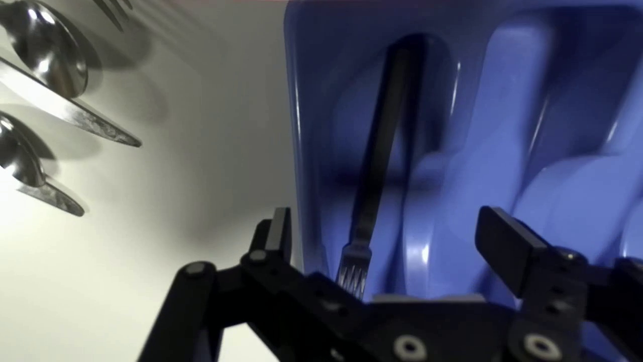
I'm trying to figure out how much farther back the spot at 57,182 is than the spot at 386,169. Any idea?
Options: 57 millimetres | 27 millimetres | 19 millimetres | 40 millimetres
40 millimetres
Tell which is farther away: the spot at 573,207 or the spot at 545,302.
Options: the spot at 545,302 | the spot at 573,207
the spot at 573,207
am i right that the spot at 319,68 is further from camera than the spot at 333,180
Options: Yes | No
No
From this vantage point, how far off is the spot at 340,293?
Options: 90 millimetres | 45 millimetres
90 millimetres
